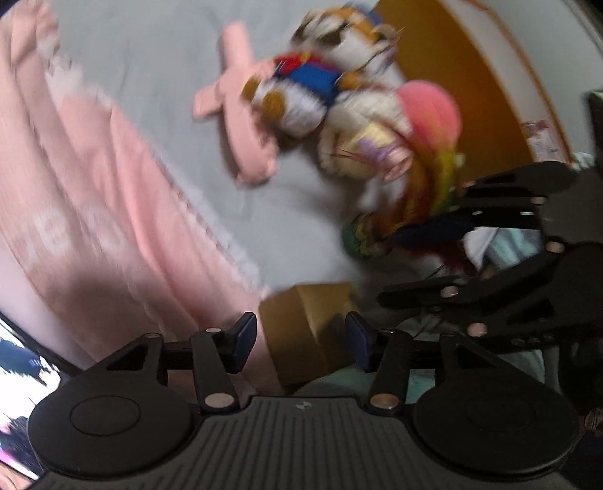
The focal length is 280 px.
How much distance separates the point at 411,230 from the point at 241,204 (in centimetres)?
11.9

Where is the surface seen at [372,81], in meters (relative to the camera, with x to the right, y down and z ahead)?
(0.050, -0.121, 0.169)

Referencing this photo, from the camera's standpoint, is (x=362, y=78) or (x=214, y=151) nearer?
(x=362, y=78)

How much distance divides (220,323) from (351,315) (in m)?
0.077

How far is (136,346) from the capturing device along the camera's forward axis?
0.255ft

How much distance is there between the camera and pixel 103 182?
0.481 feet

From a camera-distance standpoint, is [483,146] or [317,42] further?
[483,146]

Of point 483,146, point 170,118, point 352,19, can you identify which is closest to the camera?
point 352,19

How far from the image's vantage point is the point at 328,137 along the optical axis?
188mm

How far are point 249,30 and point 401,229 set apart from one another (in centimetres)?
25.6

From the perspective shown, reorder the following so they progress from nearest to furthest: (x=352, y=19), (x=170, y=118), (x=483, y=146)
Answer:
1. (x=352, y=19)
2. (x=170, y=118)
3. (x=483, y=146)

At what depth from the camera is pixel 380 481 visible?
36 millimetres

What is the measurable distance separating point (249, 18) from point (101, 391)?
34.4cm

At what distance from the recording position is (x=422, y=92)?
0.191m

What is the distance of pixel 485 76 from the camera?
179 millimetres

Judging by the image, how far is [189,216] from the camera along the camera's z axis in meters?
0.178

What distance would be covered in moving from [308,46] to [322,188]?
0.373 ft

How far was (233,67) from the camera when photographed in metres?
0.173

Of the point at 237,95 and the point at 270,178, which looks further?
the point at 270,178

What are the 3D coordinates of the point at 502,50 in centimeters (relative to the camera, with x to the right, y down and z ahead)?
(34.5, -34.6, 29.2)

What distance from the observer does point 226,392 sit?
64 mm

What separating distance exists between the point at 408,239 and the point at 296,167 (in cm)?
10.9

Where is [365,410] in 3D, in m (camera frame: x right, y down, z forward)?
(0.015, 0.038, 0.058)
